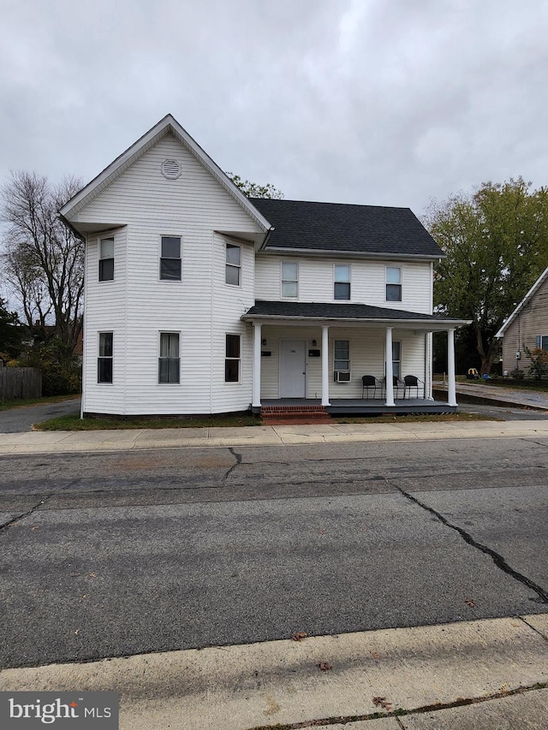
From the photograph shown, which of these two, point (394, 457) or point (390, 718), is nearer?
point (390, 718)

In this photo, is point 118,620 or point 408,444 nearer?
point 118,620

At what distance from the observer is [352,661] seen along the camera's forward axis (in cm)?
263

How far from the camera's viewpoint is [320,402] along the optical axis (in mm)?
15141

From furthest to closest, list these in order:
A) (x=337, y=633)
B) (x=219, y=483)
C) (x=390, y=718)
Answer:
(x=219, y=483), (x=337, y=633), (x=390, y=718)

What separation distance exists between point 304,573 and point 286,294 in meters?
13.6

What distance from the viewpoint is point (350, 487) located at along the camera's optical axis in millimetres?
6484

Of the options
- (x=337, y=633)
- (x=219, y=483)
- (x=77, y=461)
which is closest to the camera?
(x=337, y=633)

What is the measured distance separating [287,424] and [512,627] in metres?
10.2

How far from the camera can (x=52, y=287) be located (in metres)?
31.4

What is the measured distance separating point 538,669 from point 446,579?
3.45 feet

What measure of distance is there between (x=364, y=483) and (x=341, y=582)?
3.28 meters

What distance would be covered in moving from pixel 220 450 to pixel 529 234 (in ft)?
127

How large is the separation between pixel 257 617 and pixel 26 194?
3424cm

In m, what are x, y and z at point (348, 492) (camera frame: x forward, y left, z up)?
(6.20, -1.10, -1.89)

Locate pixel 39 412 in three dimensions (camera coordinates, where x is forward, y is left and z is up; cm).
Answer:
(1650, 922, -189)

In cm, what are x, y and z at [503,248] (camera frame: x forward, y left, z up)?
(3681, -2020, 1023)

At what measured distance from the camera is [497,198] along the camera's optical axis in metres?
38.0

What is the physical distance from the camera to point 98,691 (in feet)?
7.79

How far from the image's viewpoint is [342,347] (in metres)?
16.6

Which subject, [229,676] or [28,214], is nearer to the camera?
[229,676]

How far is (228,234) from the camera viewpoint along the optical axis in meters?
14.1

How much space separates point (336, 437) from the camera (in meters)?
11.1
